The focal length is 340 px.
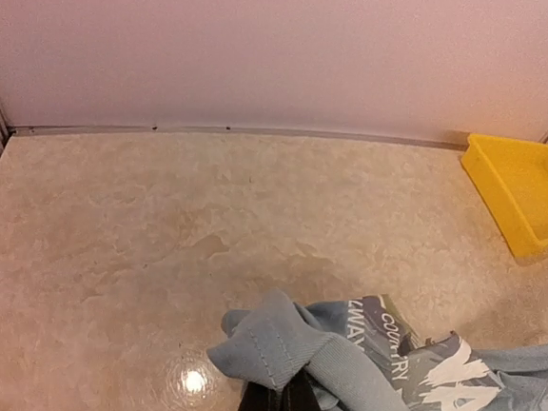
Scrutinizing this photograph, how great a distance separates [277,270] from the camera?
0.377 metres

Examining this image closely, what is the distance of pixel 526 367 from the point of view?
0.333 metres

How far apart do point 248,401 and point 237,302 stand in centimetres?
28.4

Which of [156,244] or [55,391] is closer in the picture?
[55,391]

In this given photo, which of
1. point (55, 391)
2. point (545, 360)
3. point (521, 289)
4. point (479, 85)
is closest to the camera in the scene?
point (55, 391)

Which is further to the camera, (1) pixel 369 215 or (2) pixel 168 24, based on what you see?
(1) pixel 369 215

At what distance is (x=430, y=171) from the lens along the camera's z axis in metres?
0.543

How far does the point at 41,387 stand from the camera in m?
0.241

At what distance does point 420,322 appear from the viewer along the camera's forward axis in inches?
14.39

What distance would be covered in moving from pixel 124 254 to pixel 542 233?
71.9cm

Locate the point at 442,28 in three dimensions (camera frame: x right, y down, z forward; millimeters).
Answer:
(258, -270, 419)

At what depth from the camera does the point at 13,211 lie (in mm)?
344

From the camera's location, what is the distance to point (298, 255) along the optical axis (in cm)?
39.4

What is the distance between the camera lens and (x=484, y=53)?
45.9cm

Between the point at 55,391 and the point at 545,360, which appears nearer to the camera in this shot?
the point at 55,391

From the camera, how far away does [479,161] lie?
1.706 feet

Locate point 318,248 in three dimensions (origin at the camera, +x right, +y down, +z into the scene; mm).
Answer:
(54, 53, 405)

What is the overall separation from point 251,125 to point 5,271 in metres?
0.420

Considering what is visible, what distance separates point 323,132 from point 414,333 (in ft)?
1.141

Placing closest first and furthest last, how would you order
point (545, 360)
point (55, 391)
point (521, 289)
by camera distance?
point (55, 391) < point (545, 360) < point (521, 289)

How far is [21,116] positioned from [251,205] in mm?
411

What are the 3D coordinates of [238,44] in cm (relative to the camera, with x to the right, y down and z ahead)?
(-4.8, -21.7, 41.6)

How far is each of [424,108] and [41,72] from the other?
0.636 metres
